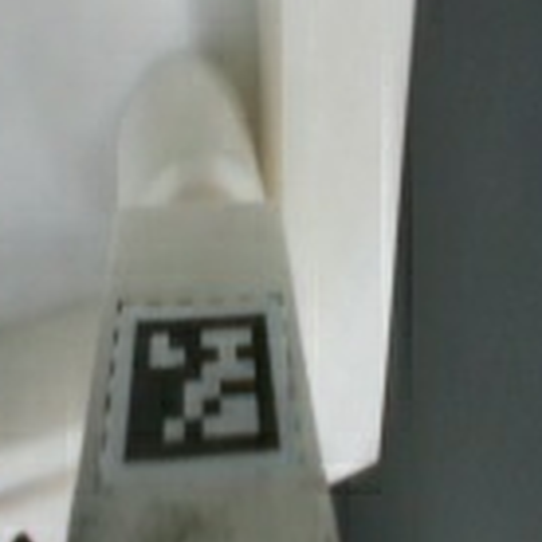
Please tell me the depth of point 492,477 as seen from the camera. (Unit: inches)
Point 492,477 is at a depth of 9.8 inches.
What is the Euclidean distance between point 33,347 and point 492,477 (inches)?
The Euclidean distance from point 33,347 to point 492,477 measures 7.1 inches.
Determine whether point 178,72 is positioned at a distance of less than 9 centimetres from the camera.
Nope
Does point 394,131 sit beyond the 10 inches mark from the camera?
Nope
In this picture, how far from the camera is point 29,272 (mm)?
From the lens, point 29,272 is about 160 millimetres away.
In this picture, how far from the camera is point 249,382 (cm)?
From the lens, point 249,382 is about 9.5 centimetres away.
